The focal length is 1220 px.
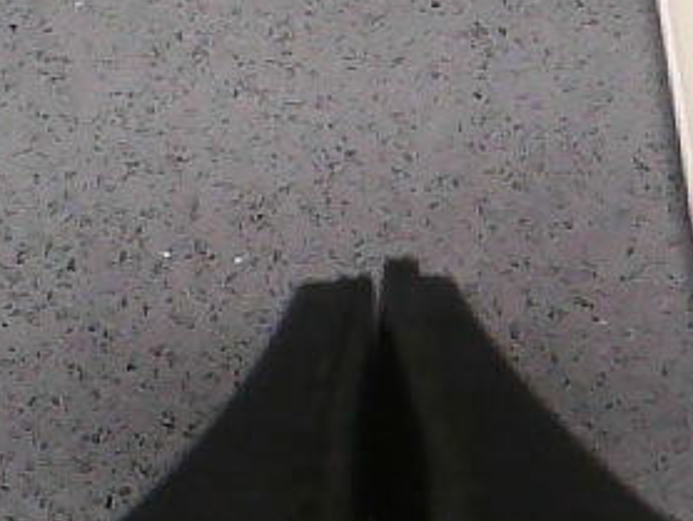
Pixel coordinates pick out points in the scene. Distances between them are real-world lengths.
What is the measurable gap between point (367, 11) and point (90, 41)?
0.309 feet

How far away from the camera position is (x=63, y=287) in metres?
0.387

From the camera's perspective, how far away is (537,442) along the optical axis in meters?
0.089

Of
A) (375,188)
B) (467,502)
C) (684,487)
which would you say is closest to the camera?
(467,502)

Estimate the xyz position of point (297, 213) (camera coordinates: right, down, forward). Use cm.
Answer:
(-1.6, -1.5, 39.2)

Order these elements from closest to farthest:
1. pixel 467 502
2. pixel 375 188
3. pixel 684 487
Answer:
pixel 467 502, pixel 684 487, pixel 375 188

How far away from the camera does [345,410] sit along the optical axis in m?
0.097

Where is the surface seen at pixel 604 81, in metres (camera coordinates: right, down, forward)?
(0.086, -0.059, 0.403)

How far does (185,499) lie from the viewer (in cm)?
8.3

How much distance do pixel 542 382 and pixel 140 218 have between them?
0.442ft

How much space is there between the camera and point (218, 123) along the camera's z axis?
0.400 m

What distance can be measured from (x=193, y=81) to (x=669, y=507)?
19.7cm

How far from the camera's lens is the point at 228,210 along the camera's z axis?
0.392 metres

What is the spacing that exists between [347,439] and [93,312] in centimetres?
30.2

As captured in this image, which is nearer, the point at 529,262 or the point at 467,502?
the point at 467,502

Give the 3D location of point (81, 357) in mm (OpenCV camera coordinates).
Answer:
(-80, 29, 381)

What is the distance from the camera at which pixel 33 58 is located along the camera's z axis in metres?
0.408

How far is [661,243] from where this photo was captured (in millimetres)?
388

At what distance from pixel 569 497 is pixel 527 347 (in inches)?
11.86

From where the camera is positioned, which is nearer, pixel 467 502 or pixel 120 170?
pixel 467 502

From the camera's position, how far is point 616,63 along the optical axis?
1.326 feet

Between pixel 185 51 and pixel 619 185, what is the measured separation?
150 millimetres
